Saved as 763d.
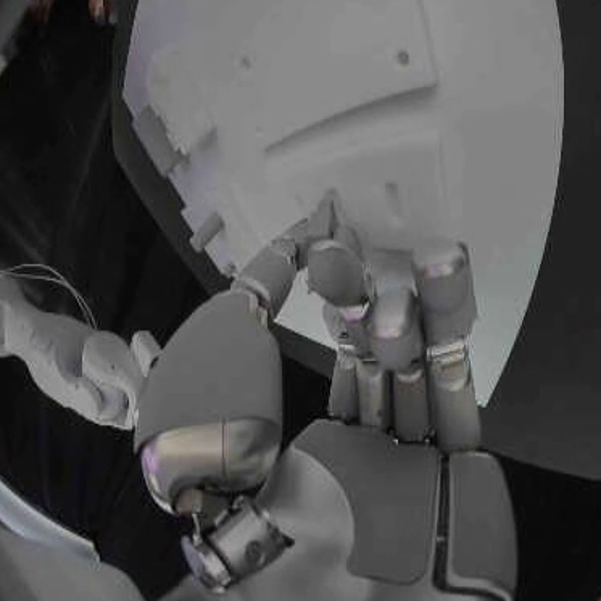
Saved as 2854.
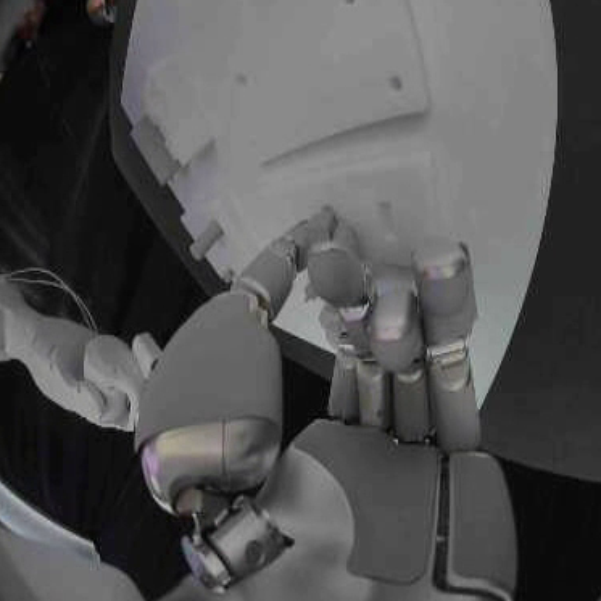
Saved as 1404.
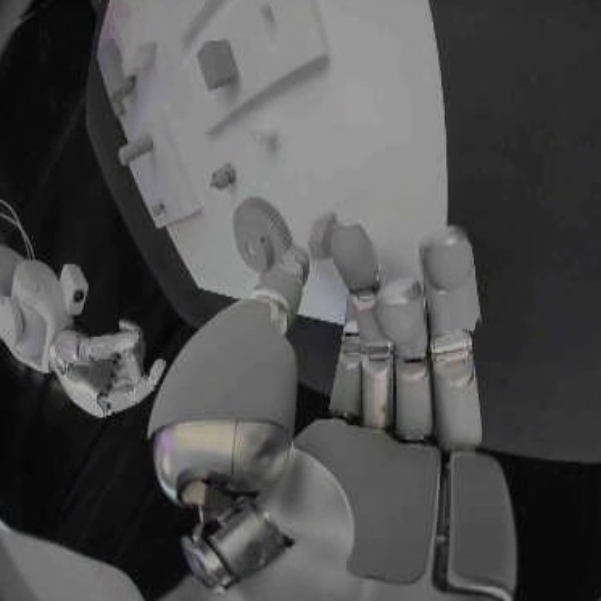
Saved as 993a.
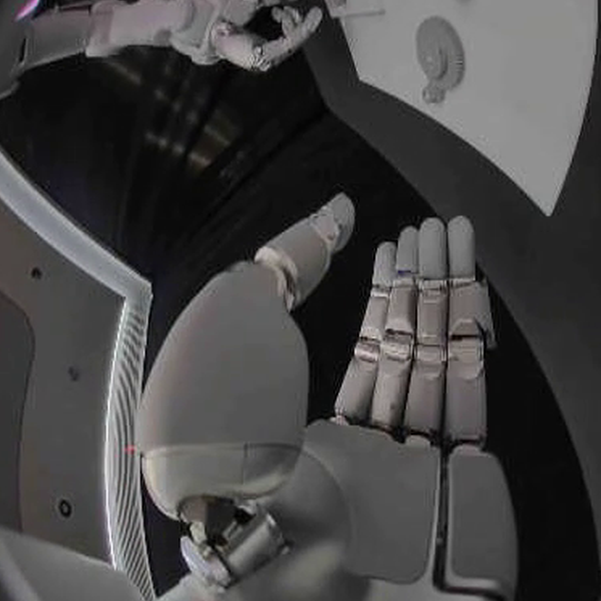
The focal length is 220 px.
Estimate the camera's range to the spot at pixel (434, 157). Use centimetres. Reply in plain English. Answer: 27.4 centimeters.
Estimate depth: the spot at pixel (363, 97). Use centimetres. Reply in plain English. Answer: Approximately 40.1 centimeters.
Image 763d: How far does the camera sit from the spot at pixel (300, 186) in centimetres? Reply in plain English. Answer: The spot at pixel (300, 186) sits about 12.7 centimeters away.
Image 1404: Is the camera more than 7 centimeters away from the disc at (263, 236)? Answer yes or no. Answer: yes
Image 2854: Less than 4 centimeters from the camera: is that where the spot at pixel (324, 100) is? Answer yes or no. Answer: no
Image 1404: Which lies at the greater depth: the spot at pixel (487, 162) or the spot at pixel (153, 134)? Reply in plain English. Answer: The spot at pixel (153, 134), I'd say.
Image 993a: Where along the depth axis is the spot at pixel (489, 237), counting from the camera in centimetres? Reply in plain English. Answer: It's roughly 22.7 centimeters from the lens.
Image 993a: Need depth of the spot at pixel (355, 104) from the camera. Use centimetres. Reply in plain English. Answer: The depth is 46.9 centimeters.
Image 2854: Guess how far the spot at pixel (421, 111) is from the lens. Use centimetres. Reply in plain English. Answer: It's roughly 6.6 centimeters from the lens.
